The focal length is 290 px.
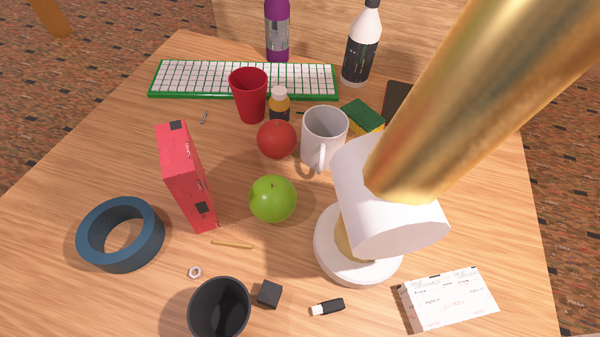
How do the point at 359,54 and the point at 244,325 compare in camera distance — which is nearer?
the point at 244,325

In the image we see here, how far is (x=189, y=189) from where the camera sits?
373 mm

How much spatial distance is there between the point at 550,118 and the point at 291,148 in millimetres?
2101

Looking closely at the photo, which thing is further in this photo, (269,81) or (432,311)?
(269,81)

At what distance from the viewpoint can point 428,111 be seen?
21.5cm

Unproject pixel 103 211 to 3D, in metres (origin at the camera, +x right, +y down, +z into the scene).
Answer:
(-0.299, 0.066, 0.438)

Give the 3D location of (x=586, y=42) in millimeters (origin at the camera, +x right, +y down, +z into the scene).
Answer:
(146, -64, 147)

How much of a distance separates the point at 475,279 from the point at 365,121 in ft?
1.113

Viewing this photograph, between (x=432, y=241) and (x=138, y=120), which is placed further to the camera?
(x=138, y=120)

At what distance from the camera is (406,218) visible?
27.3 cm

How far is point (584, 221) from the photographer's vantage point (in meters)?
1.419

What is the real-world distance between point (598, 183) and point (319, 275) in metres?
1.939

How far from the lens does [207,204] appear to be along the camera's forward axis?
0.415 m

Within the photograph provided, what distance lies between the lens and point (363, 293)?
43.5 centimetres

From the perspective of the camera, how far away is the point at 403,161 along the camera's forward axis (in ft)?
0.820

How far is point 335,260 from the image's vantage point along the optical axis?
1.401 ft

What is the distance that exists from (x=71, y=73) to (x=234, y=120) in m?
1.878
